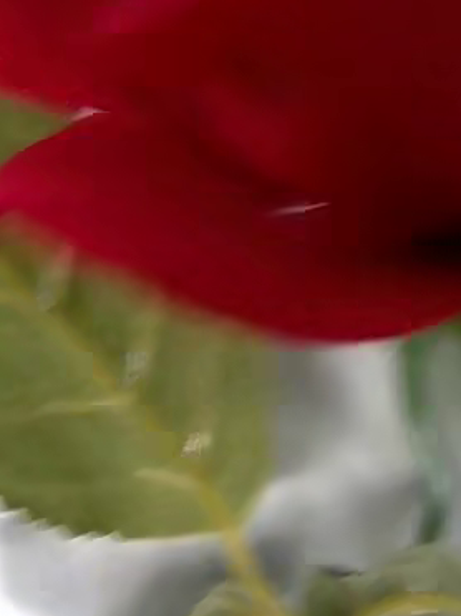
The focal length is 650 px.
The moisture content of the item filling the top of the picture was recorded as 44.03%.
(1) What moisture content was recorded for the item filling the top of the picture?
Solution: 44.03%
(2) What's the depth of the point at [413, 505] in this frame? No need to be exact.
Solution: 11 cm
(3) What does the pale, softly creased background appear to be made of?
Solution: A soft, cloth-like material
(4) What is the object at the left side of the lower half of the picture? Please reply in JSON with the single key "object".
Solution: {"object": "leaf"}
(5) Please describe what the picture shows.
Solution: The picture is a blurry close-up of a deep red flower, with green, serrated leaves beneath it and a pale grey and white background.
